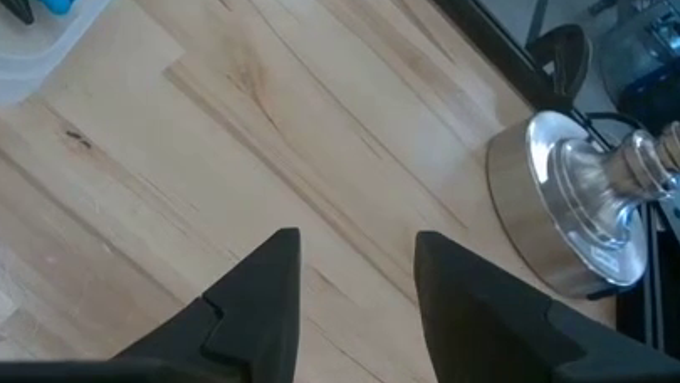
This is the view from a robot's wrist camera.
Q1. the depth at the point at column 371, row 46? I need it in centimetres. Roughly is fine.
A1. ~35 cm

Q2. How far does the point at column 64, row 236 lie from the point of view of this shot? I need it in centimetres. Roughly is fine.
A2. ~18 cm

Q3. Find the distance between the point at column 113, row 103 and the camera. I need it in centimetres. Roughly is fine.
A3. ~22 cm

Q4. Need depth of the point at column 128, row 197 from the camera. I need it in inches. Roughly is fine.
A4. ~8 in

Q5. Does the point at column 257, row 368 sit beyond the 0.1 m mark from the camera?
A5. No

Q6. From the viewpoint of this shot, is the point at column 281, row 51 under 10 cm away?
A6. No

